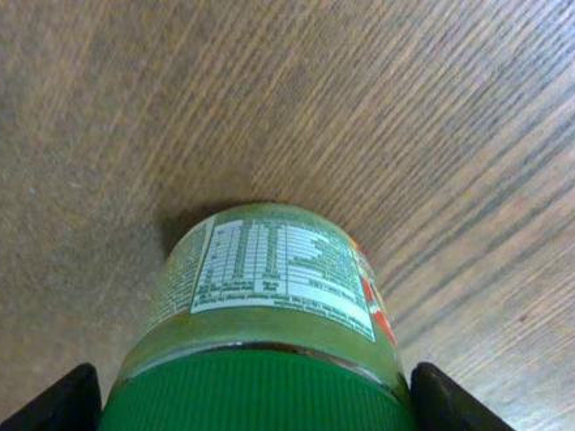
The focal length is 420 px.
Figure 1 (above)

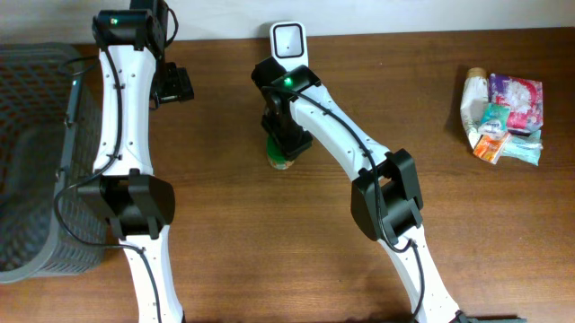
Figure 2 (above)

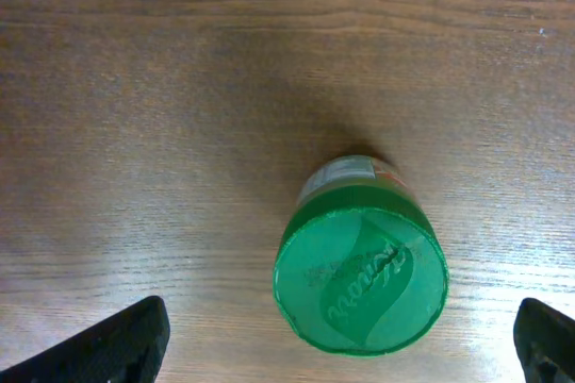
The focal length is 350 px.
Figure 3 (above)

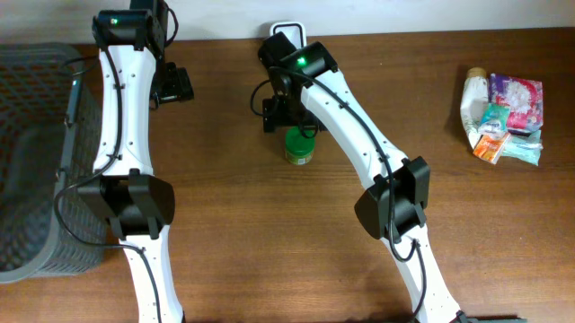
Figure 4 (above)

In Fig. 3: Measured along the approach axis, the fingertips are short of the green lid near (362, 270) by 0.03 m.
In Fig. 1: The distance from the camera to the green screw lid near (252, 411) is 0.06 m.
